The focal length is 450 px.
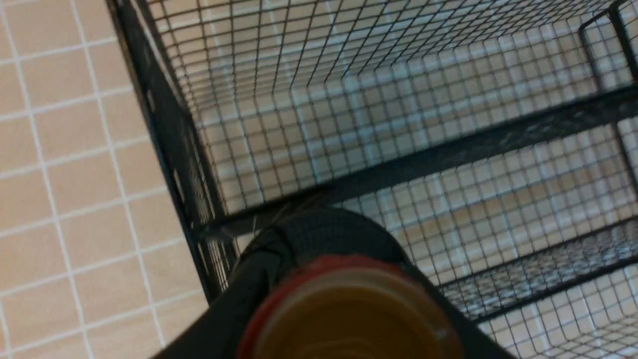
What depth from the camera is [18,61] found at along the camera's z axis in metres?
0.34

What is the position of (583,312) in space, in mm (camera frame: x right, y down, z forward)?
(223, 109, 385)

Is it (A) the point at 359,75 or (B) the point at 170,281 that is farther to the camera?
(A) the point at 359,75

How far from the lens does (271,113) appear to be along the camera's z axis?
0.36 meters

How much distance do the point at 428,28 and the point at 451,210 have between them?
6.35 inches

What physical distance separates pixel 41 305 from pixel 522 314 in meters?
0.37

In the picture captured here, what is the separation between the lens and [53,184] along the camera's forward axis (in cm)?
33.2

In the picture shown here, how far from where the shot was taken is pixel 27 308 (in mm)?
318

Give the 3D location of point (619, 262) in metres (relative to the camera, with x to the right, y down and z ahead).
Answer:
(0.153, 0.040, 0.232)

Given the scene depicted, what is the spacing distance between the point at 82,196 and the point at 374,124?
233mm

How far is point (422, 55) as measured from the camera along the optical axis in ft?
1.29

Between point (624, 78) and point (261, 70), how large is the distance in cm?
33.6

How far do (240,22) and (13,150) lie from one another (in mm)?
198

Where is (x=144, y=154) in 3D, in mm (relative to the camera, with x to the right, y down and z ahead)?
(-135, -23, 345)

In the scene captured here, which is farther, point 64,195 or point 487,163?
point 487,163

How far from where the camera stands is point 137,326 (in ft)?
1.07

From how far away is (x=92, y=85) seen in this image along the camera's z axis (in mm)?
346

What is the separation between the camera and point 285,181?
1.177 feet

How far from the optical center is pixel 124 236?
0.33m

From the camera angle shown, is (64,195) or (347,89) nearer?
(64,195)

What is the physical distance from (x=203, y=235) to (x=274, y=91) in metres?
0.24
